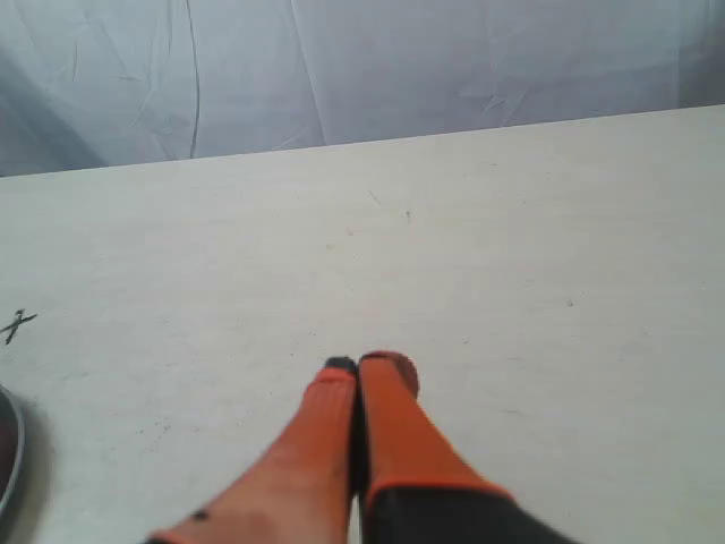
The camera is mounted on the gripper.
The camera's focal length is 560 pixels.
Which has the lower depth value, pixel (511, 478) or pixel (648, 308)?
pixel (511, 478)

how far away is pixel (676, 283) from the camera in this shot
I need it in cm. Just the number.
38.8

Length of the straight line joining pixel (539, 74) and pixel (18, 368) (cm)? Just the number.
64.8

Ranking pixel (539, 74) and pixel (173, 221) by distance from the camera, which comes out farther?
pixel (539, 74)

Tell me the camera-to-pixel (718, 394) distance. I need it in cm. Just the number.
31.0

